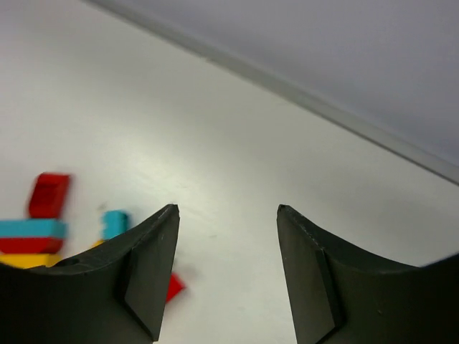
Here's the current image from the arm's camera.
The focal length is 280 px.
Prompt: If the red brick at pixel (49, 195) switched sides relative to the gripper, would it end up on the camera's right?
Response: yes

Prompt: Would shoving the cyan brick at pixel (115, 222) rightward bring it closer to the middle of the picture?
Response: yes

